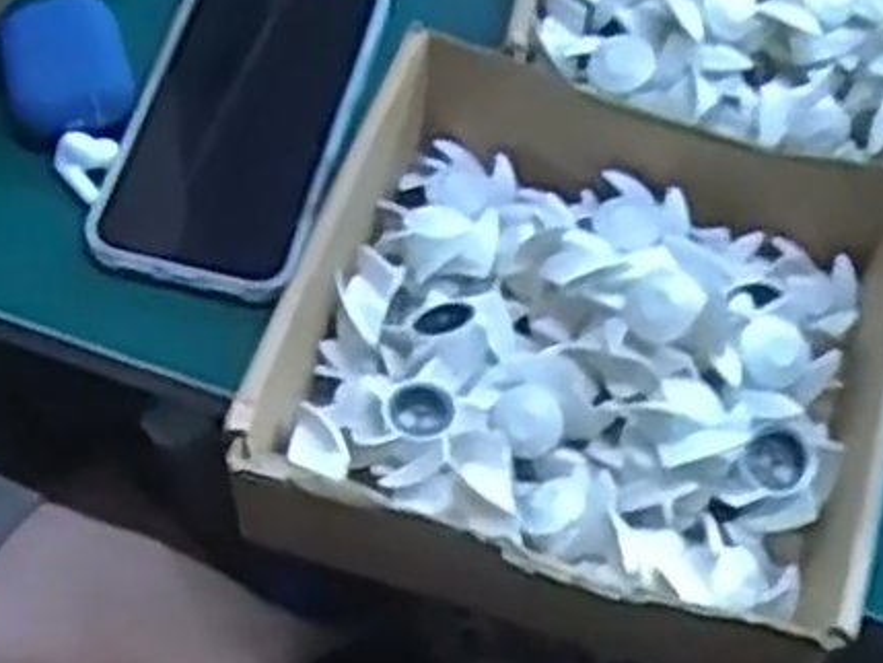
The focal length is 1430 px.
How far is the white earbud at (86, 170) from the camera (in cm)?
55.4
